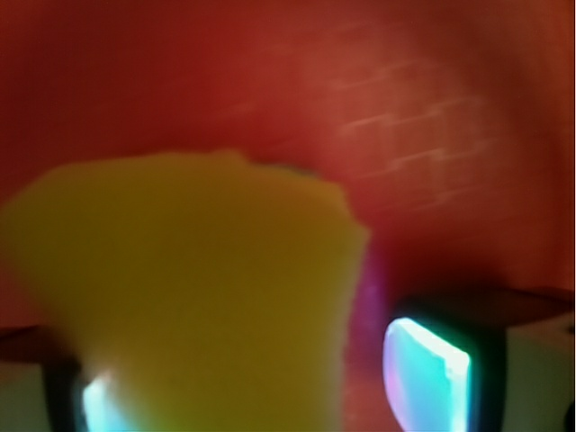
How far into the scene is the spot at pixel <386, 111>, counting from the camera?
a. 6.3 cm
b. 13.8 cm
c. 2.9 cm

a

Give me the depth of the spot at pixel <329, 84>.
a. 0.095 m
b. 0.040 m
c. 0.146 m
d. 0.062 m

d

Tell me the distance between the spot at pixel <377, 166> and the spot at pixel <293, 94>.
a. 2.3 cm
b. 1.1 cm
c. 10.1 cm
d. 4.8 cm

a

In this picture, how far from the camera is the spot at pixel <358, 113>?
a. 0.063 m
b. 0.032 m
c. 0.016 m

a

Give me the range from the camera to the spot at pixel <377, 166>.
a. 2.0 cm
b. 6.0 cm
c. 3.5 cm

b

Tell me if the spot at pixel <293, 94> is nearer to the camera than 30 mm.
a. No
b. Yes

a

